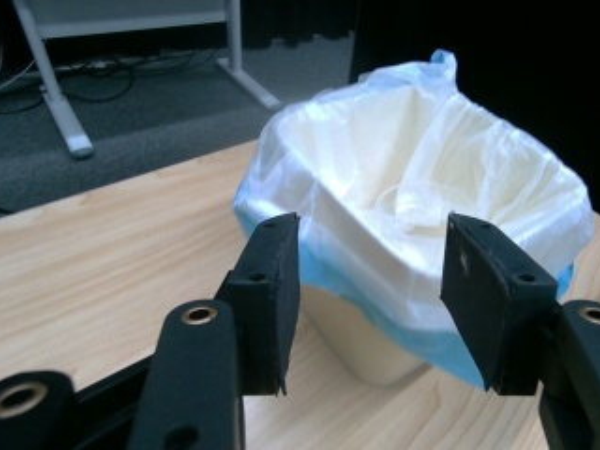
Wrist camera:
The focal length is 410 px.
Checking: how far is point [207, 207] from point [224, 60] in centimetres? -> 179.7 cm.
How far does the bin at [404, 197] lie from the point of view of this shot in centimetres? -> 34.8 cm.
Compute the depth difference, point [59, 357] minus point [364, 248]. Measure in centimetres. -> 8.6 cm.
